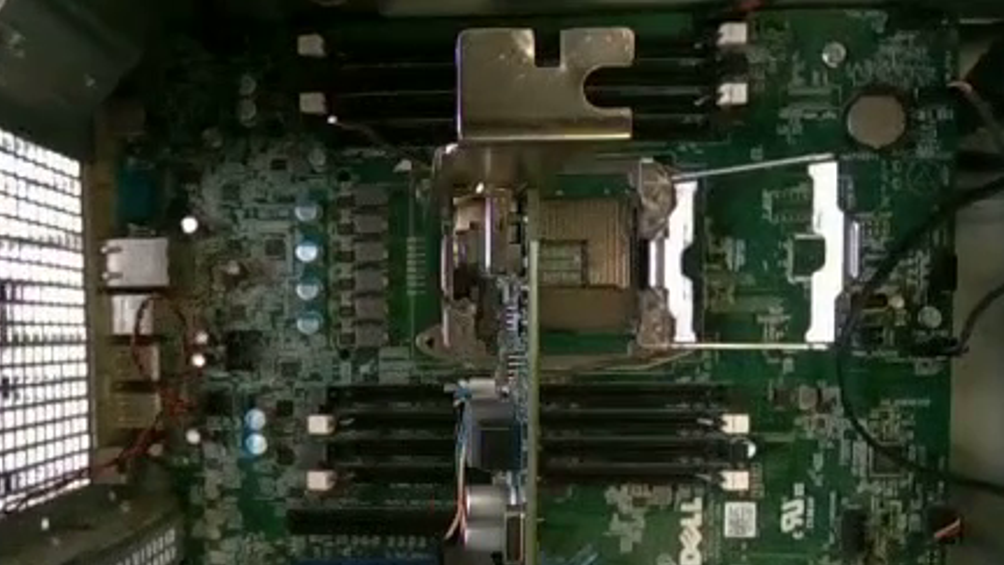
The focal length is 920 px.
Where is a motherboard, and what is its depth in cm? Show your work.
Pixel: (719, 524)
Opposite edges: (97, 357), (836, 380)
Size in pixels = √((836 − 97)² + (380 − 357)²) = 739 px
Actual size ≈ 26.7 cm
Distance = focal length × actual size ÷ size in pixels = 920 × 26.7 ÷ 739 = 33.2 cm
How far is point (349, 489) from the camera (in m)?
0.349
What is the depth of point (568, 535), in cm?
34.4
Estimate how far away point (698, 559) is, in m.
0.340
